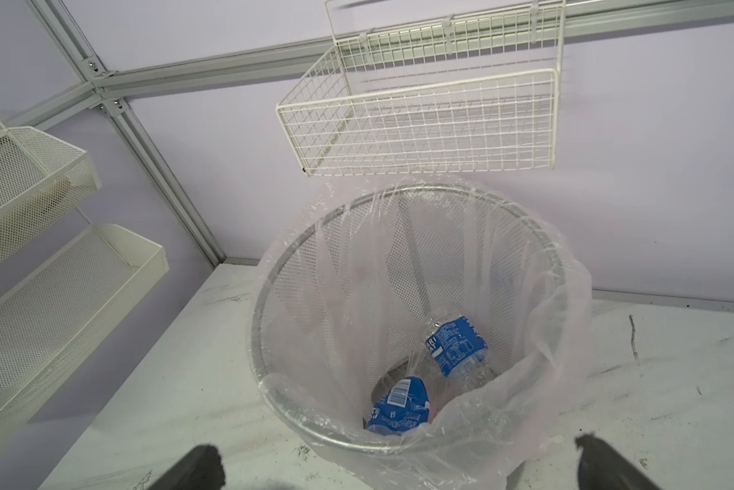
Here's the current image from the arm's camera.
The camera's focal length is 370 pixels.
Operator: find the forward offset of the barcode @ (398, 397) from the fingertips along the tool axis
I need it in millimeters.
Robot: 261mm
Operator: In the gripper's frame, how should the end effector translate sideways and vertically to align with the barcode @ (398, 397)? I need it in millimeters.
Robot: Right: 9mm, then down: 264mm
